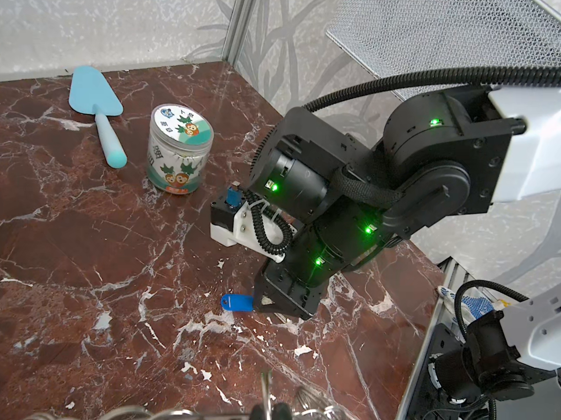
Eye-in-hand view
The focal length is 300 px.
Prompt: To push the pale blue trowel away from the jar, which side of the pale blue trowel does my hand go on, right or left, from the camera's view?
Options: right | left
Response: right

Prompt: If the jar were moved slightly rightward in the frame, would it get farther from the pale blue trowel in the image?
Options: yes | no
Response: yes

